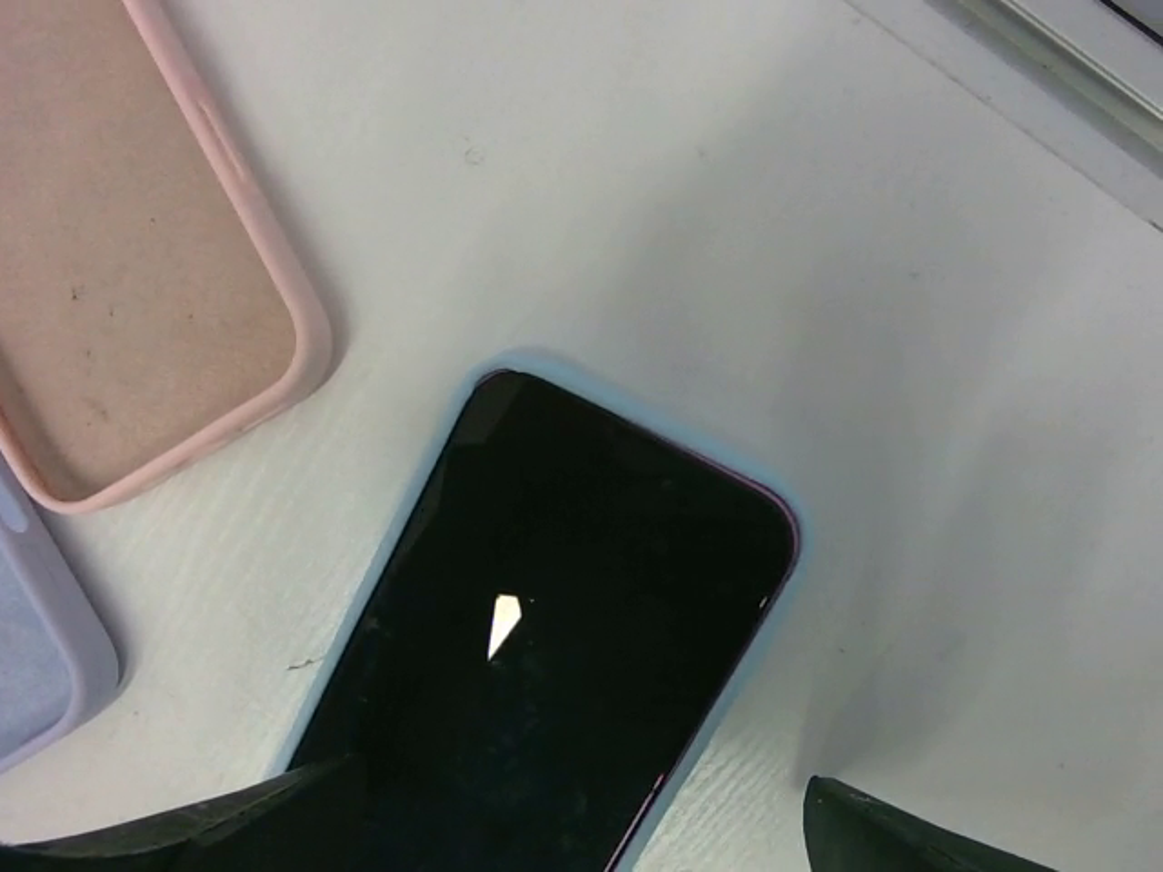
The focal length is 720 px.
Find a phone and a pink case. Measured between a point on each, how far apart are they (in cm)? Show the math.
Phone: pixel (584, 576), depth ≈ 14.2 cm
Pink case: pixel (309, 362), depth ≈ 14.1 cm
Offset across the image ≈ 6.9 cm
Depth offset = 14.2 - 14.1 = 0.1 cm
Total distance = sqrt(offset across the image^2 + depth offset^2) = sqrt(6.9^2 + 0.1^2) = 6.9 cm
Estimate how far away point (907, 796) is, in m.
0.16
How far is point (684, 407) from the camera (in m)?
0.14
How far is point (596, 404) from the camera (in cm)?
13.8
